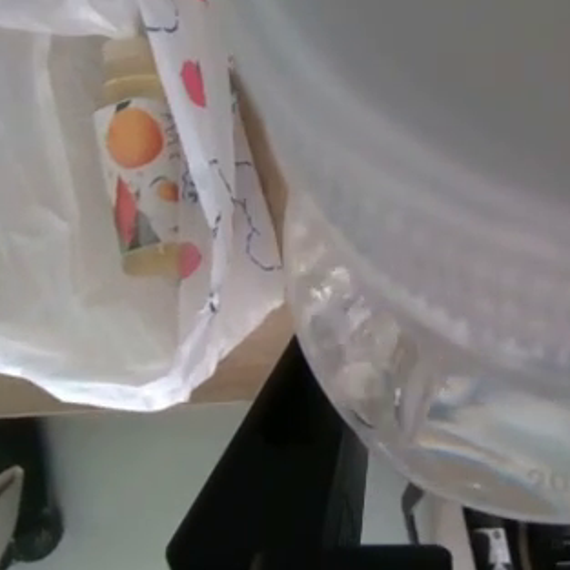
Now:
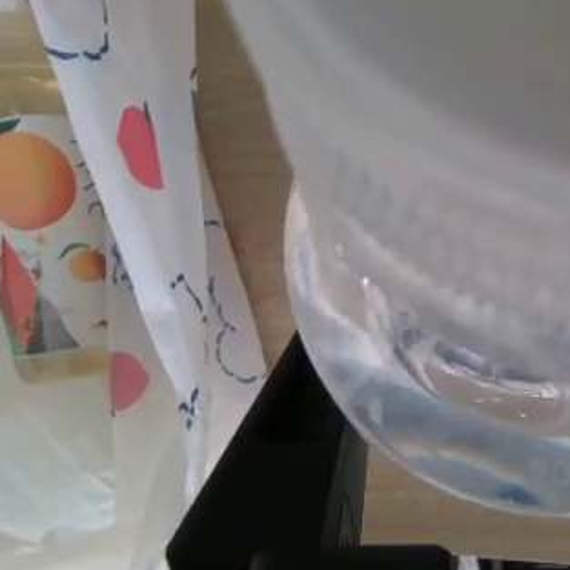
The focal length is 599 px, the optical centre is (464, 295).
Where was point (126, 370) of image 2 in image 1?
[188, 254]
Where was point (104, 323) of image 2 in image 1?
[176, 228]
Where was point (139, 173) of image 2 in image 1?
[193, 98]
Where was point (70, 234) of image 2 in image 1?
[158, 170]
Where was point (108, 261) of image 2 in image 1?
[180, 188]
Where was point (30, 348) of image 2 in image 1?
[131, 246]
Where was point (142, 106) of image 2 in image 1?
[195, 62]
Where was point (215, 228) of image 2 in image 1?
[247, 167]
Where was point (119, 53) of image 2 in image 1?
[184, 32]
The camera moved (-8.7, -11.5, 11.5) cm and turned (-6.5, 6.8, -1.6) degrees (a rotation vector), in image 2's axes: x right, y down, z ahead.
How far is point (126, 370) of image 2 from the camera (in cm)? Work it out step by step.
Match in image 1: (188, 254)
Lens distortion: small
Without the rotation = (188, 254) rotated by (6.5, -6.8, 1.6) degrees = (93, 170)
Shift in y = 170 − 370 = -200 px
Pixels from centre = 170 − 295 = -125 px
Depth = (focal length × move down − pixels from centre × move ahead) ÷ shift = (599 × (-11.5) − (-125) × 11.5) ÷ (-200) = (-6888.5 − (-1437.5)) ÷ (-200) = -5451 ÷ (-200) = 27.3 cm
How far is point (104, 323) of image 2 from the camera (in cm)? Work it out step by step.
Match in image 1: (176, 228)
Lens distortion: small
Without the rotation = (176, 228) rotated by (6.5, -6.8, 1.6) degrees = (78, 141)
Shift in y = 141 − 323 = -182 px
Pixels from centre = 141 − 295 = -154 px
Depth = (focal length × move down − pixels from centre × move ahead) ÷ shift = (599 × (-11.5) − (-154) × 11.5) ÷ (-182) = (-6888.5 − (-1771)) ÷ (-182) = -5117.5 ÷ (-182) = 28.1 cm
